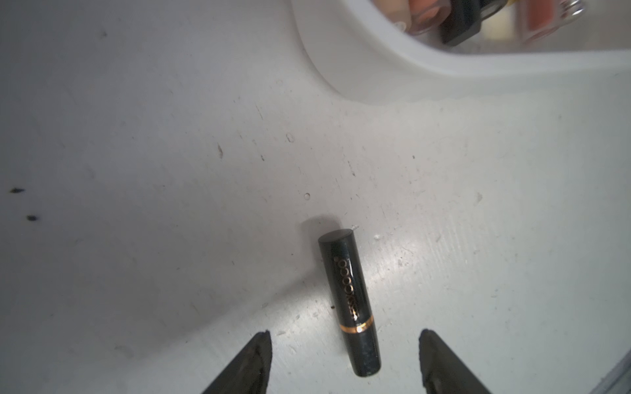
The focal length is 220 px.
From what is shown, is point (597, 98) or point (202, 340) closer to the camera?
point (202, 340)

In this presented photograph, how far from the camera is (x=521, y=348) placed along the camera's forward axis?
194 millimetres

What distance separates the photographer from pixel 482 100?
0.15 metres

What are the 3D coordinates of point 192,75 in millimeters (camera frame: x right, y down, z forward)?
(-67, -60, 104)

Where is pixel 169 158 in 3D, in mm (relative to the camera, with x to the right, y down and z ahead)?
(-79, -24, 105)

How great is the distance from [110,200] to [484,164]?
0.721 ft

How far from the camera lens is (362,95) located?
0.383 ft

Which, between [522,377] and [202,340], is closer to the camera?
[202,340]

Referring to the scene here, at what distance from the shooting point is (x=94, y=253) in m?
0.10

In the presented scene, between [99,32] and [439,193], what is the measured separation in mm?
188

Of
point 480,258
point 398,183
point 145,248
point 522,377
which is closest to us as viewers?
point 145,248

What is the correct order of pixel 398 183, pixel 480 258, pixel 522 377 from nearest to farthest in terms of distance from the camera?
pixel 398 183 < pixel 480 258 < pixel 522 377

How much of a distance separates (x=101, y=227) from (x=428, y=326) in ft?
0.65

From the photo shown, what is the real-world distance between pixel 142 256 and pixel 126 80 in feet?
0.24

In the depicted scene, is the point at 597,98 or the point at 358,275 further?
the point at 597,98

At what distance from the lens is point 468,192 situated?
15.8 cm

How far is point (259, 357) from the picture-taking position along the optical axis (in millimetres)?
82

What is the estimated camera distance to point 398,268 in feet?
0.48

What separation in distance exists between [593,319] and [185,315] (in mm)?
360

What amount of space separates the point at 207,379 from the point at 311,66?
16.8cm

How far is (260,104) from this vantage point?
0.371 ft

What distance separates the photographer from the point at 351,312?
0.396 ft

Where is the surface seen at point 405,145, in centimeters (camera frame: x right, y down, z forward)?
(4.5, -4.0, 13.9)
